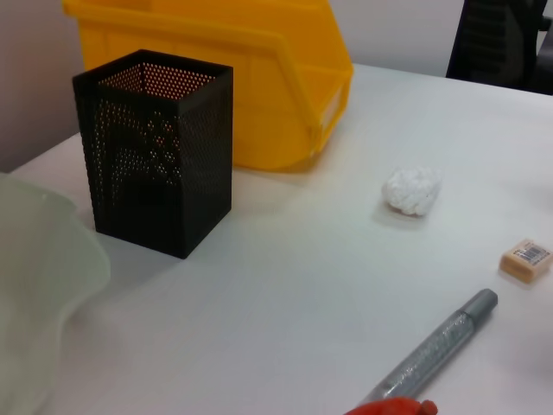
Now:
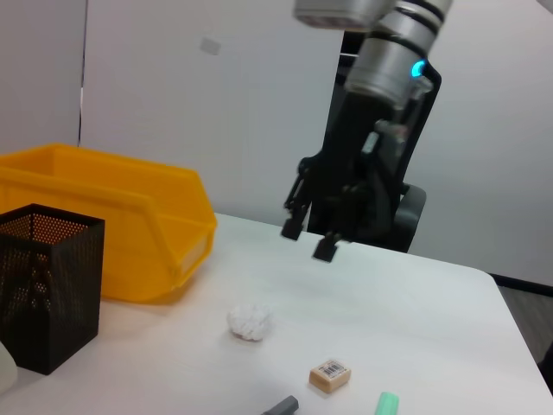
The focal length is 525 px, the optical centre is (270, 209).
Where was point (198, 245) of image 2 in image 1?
[336, 99]
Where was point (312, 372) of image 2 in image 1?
[505, 257]
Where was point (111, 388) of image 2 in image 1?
[258, 274]
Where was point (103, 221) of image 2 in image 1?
[231, 69]
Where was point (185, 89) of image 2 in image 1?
out of view
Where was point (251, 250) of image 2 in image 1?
[388, 104]
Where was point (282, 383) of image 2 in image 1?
[465, 270]
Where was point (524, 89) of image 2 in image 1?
out of view
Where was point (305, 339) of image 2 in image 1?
[481, 213]
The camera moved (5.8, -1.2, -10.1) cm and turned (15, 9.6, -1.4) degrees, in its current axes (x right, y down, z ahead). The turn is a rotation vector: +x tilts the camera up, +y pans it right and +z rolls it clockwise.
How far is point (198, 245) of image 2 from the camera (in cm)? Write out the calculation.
Same point in image 1: (336, 99)
Lens distortion: small
Without the rotation = (336, 99) rotated by (-15, -9.6, 1.4) degrees = (248, 239)
Shift in x = 248 - 198 = 50 px
Pixels from centre = 248 - 270 = -22 px
Depth = (focal length · move right - pixels from centre · move ahead) / shift = (525 · 5.8 - (-22) · (-10.1)) / 50 = (3045 - 222.2) / 50 = 2822.8 / 50 = 56.5 cm
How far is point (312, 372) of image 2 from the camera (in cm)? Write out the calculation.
Same point in image 1: (505, 257)
Lens distortion: small
Without the rotation = (505, 257) rotated by (-15, -9.6, 1.4) degrees = (413, 400)
Shift in x = 413 - 312 = 101 px
Pixels from centre = 413 - 270 = 143 px
Depth = (focal length · move right - pixels from centre · move ahead) / shift = (525 · 5.8 - 143 · (-10.1)) / 101 = (3045 - (-1444.3)) / 101 = 4489.3 / 101 = 44.4 cm
